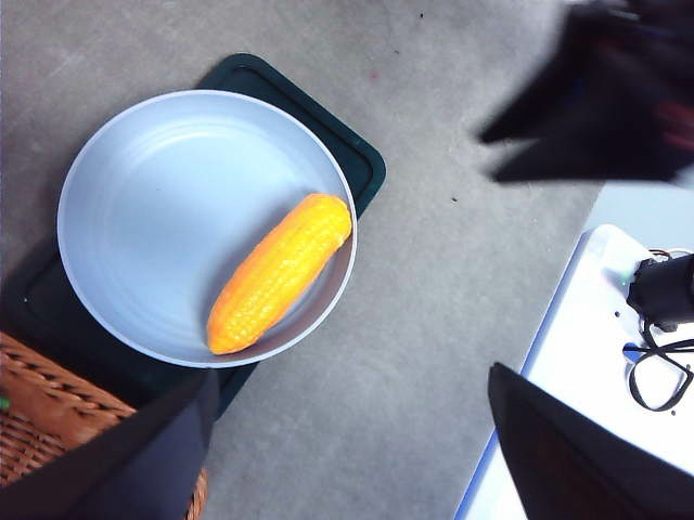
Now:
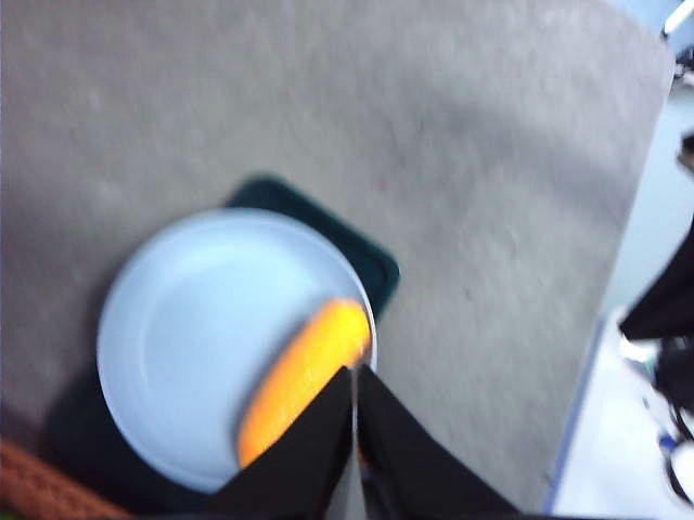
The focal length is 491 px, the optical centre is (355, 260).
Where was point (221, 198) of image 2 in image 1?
[196, 75]
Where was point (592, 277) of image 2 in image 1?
[581, 191]
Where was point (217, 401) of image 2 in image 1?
[188, 286]
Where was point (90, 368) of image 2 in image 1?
[52, 244]
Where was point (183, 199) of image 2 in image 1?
[154, 73]
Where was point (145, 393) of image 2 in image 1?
[111, 272]
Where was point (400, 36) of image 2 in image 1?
out of view
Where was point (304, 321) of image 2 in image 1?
[282, 212]
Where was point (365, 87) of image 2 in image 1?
out of view
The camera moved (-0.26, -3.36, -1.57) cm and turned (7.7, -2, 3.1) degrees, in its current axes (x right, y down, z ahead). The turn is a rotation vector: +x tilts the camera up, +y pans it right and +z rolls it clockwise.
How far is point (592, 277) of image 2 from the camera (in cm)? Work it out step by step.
Same point in image 1: (581, 191)
Lens distortion: small
With the camera's turn undone = (581, 191) rotated by (-7.7, 2, -3.1) degrees = (597, 244)
Parallax in y = 244 - 277 = -33 px
Pixels from centre = 244 - 260 = -16 px
Depth = (focal length × move down - pixels from centre × move ahead) / parallax = (491 × (-3.36) - (-16) × (-1.57)) / (-33) = (-1649.76 - 25.12) / (-33) = -1674.88 / (-33) = 50.8 cm
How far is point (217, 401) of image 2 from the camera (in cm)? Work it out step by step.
Same point in image 1: (188, 286)
Lens distortion: small
With the camera's turn undone = (188, 286) rotated by (-7.7, 2, -3.1) degrees = (208, 361)
Parallax in y = 361 - 401 = -40 px
Pixels from centre = 361 - 260 = 101 px
Depth = (focal length × move down - pixels from centre × move ahead) / parallax = (491 × (-3.36) - 101 × (-1.57)) / (-40) = (-1649.76 - (-158.57)) / (-40) = -1491.19 / (-40) = 37.3 cm
